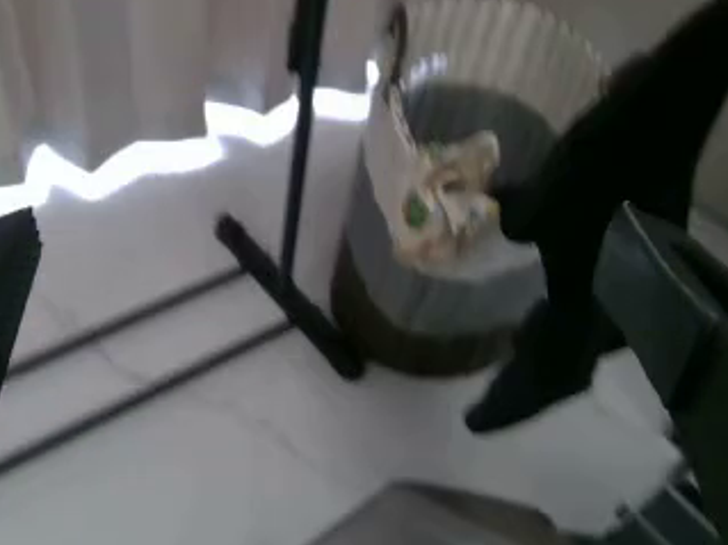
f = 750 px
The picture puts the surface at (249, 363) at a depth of 115.1 cm.
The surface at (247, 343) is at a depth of 117.4 cm.
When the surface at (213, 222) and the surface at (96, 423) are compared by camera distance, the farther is the surface at (213, 222).
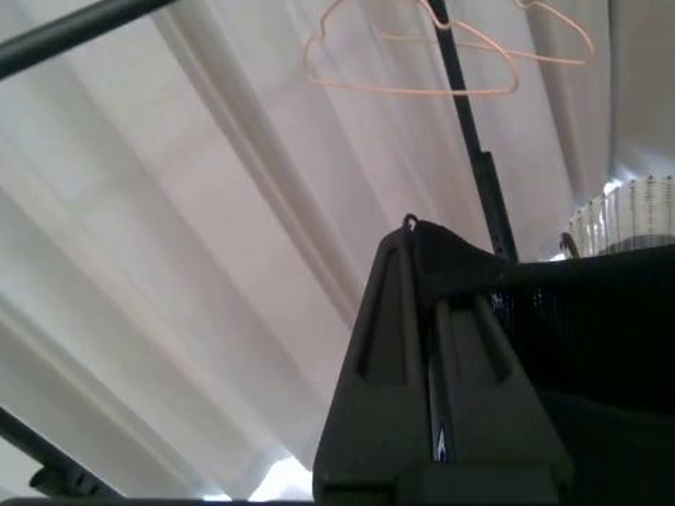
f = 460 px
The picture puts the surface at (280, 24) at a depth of 95.3 cm.
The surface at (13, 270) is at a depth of 91.9 cm.
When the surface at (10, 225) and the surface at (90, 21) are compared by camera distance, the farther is the surface at (10, 225).
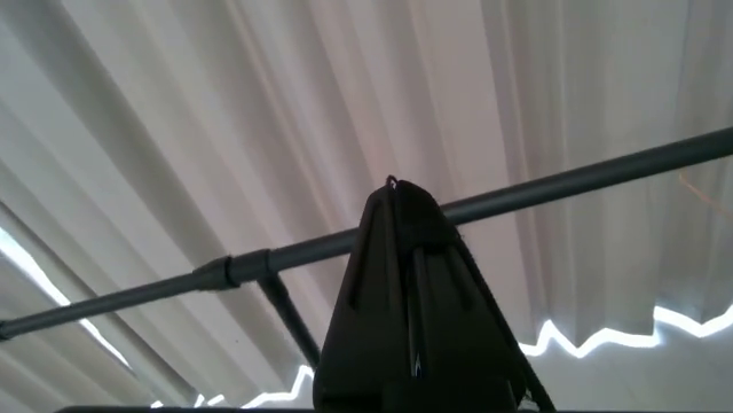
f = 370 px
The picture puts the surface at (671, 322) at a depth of 122.7 cm.
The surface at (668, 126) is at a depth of 83.8 cm.
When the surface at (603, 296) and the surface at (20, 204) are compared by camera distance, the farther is the surface at (603, 296).
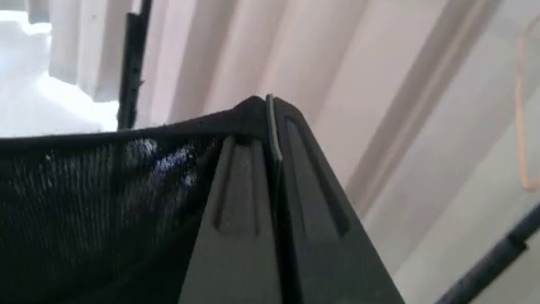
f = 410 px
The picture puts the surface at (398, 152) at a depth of 114.1 cm.
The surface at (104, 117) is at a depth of 154.5 cm.
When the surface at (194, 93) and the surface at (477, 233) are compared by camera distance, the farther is the surface at (194, 93).
